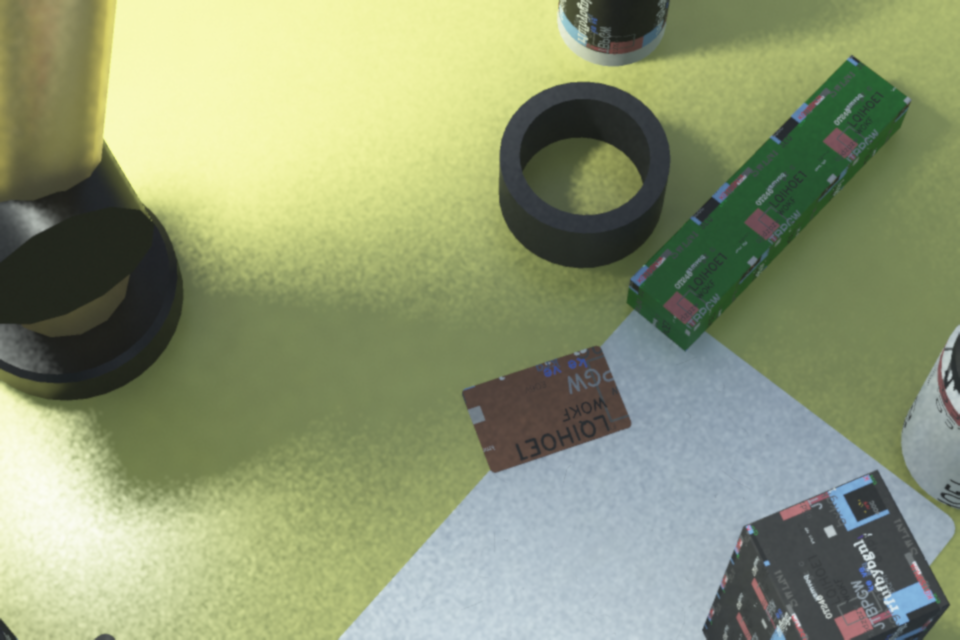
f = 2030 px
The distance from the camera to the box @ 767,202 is 46.4 in.
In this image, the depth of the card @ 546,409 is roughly 45.9 in.
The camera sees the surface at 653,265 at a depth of 45.8 in.
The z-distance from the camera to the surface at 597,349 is 46.4 in.
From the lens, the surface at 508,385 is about 46.1 in away.
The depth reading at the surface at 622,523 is 44.8 in.
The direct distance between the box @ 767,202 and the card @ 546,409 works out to 6.9 in.
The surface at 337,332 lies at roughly 46.7 in from the camera.
